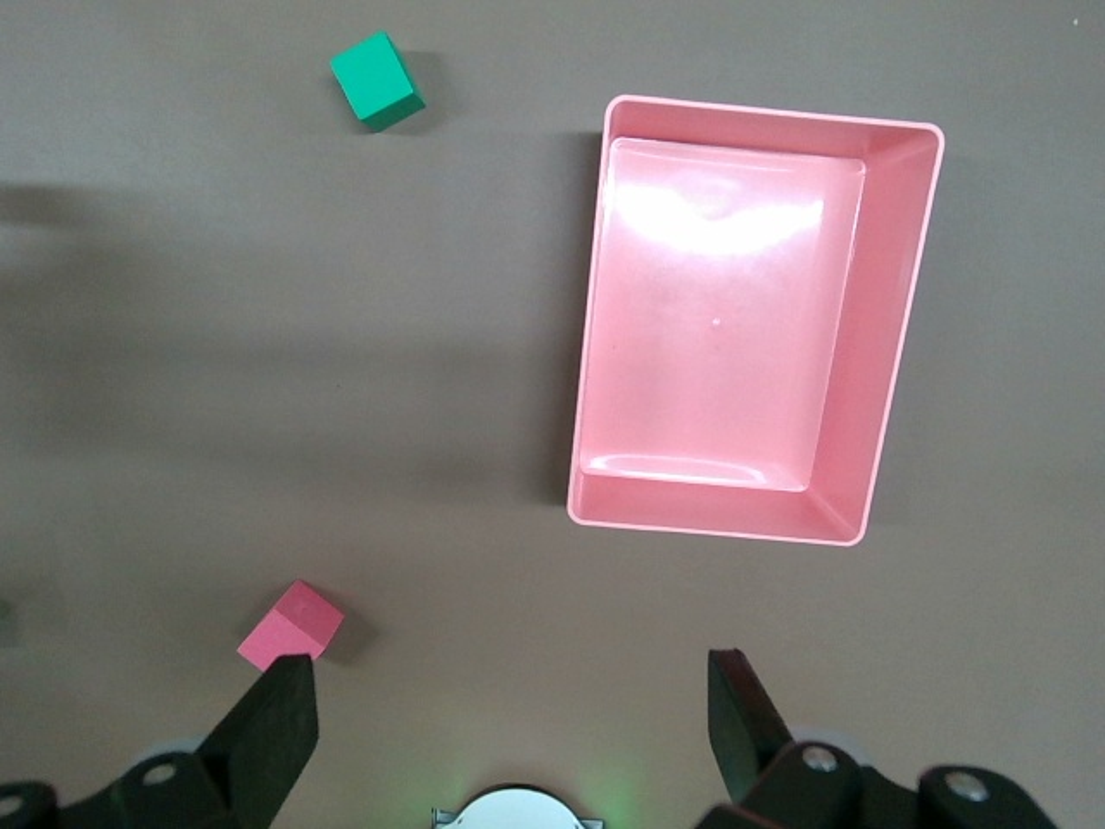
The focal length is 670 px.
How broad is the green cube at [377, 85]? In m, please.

0.051 m

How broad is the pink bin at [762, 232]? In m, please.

0.256 m

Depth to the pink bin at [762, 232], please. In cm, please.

57.8 cm

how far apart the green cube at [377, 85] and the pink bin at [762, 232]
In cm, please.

33.6 cm

